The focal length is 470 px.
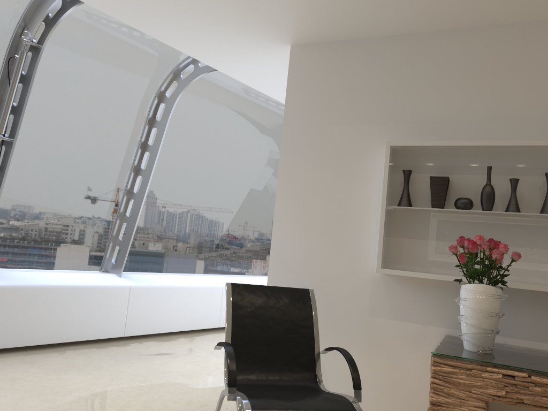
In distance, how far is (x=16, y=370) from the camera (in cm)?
395

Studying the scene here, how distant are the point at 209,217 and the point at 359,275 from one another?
12.1ft

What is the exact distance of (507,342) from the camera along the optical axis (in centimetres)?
302

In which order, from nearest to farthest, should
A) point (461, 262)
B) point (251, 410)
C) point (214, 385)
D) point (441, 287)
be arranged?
1. point (251, 410)
2. point (461, 262)
3. point (441, 287)
4. point (214, 385)

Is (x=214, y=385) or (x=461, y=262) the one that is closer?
(x=461, y=262)

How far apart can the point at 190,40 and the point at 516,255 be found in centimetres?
300

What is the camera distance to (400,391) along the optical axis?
3.25 meters

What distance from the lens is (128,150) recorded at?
18.0 ft

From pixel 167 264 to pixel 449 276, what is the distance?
14.1 feet

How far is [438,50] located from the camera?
11.3 ft

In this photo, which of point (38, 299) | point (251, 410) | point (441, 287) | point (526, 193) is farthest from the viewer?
point (38, 299)

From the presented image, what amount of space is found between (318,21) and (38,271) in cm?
382

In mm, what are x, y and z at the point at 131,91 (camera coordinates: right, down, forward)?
(-1587, -1272, 5282)

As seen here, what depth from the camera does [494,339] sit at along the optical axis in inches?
103

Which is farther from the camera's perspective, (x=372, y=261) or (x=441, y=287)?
(x=372, y=261)

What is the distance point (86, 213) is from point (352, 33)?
351 cm

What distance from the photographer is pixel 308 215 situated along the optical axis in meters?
3.69

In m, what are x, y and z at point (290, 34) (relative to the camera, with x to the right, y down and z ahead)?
(0.13, -1.35, 3.75)

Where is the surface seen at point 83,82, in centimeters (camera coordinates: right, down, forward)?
(-196, -126, 487)

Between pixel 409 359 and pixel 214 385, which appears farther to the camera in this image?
pixel 214 385

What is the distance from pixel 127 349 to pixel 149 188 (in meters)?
1.93

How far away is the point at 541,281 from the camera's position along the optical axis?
9.32ft

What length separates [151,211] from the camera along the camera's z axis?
19.7 ft
